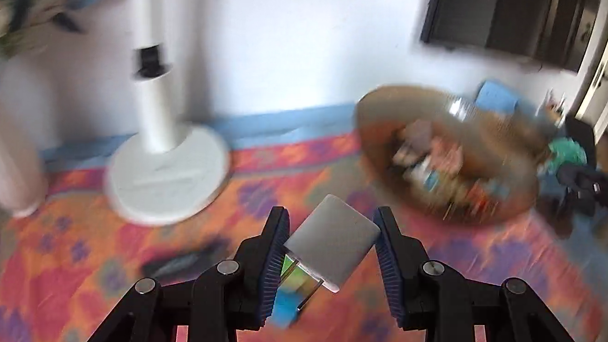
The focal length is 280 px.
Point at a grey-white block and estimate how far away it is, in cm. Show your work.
Position in the image: (335, 237)
Endpoints: (305, 219), (359, 263)
Span in pixels = √((359 - 305)² + (263 - 219)²) = 70 px
True span ≈ 2.5 cm
Distance from the camera = focal length · true span / span in pixels = 280 · 2.5 / 70 = 10.0 cm
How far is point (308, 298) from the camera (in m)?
0.219
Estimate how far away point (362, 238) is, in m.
0.099
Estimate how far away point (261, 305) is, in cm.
6.9
